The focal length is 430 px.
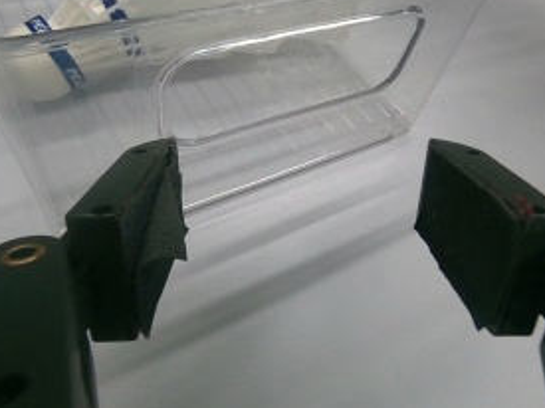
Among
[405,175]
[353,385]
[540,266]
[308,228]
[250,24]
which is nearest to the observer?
[540,266]

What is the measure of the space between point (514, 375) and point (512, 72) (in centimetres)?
17.8

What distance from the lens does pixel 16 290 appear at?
0.212 feet

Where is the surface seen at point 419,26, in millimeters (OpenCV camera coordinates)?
(47, -56, 134)

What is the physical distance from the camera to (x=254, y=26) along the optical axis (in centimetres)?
10.1

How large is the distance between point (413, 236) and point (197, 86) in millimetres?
113

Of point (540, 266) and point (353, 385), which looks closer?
point (540, 266)

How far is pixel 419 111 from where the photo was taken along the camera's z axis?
207 millimetres

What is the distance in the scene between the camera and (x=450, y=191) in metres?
0.09

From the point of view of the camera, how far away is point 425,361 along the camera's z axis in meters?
0.14

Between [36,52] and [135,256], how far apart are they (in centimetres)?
4.2

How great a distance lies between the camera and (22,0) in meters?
0.21

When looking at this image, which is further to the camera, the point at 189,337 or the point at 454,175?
the point at 189,337

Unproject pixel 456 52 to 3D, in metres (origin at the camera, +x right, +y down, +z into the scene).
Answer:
(0.107, -0.088, 0.245)

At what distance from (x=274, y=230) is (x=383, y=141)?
7.2 cm

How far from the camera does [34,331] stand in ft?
0.19

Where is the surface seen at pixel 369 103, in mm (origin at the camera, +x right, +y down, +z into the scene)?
(47, -48, 206)

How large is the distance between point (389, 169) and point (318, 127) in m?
0.04

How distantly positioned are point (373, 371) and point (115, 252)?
96 millimetres

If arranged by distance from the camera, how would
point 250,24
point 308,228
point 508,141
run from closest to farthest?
point 250,24 → point 308,228 → point 508,141

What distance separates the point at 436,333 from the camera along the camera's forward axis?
146mm

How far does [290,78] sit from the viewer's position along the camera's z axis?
0.21 m

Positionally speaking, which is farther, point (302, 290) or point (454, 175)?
point (302, 290)
